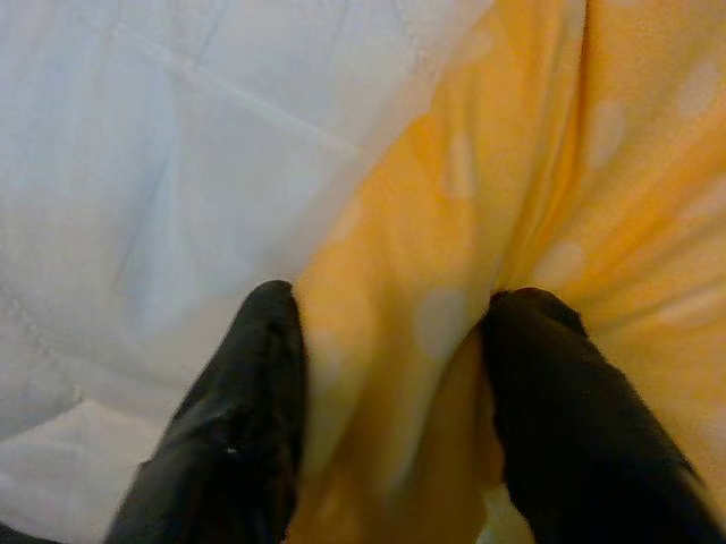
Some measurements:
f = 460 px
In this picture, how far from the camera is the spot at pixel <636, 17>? 7.9 centimeters
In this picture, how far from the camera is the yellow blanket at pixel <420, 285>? 7.8 centimeters
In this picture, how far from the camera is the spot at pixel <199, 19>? 9.8 centimeters
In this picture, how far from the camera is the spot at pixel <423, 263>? 7.8 centimeters
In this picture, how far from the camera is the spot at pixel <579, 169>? 8.7 centimeters
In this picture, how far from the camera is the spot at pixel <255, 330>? 7.3 centimeters
